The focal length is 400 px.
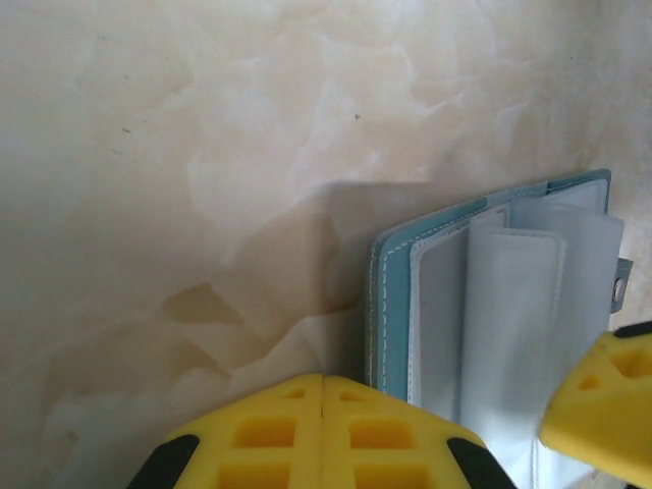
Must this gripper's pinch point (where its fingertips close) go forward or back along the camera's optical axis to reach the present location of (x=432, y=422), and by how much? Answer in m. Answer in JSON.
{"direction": "back", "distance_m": 0.026}

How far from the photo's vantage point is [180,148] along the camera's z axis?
6.6 cm

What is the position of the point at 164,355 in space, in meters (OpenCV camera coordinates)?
(-0.027, 0.019, 0.070)

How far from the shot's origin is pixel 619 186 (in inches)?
8.10

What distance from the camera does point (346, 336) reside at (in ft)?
0.320

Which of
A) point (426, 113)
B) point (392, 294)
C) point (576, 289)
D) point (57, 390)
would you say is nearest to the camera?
point (57, 390)

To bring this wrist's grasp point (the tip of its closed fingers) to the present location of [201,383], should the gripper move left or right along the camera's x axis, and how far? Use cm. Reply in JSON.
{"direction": "left", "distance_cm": 2.3}

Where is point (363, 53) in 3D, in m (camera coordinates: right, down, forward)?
(0.010, -0.042, 0.087)

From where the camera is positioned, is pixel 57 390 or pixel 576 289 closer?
pixel 57 390

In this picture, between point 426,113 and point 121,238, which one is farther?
point 426,113

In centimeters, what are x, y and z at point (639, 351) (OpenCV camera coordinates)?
(9.1, 3.0, 11.3)

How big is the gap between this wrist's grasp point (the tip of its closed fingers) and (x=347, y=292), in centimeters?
2.4

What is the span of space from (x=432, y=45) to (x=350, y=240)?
2.14 inches

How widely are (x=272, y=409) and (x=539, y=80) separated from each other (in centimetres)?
13.7

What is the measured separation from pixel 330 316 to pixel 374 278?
1.8 centimetres

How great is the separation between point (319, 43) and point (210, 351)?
6.4cm

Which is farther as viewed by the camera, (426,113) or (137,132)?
(426,113)

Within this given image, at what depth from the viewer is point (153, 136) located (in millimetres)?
64

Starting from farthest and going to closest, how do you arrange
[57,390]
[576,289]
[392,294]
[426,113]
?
[576,289], [426,113], [392,294], [57,390]

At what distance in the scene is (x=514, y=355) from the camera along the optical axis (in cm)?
10.9

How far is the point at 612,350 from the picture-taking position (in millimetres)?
116

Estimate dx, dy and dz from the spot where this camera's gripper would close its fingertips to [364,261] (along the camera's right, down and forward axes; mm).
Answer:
(10, -31, 4)

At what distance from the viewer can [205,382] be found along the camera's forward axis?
2.99 inches

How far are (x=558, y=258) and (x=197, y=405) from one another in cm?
9.9

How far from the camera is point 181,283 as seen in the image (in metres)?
0.070

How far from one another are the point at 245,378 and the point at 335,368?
0.025 m

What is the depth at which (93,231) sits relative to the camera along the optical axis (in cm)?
6.0
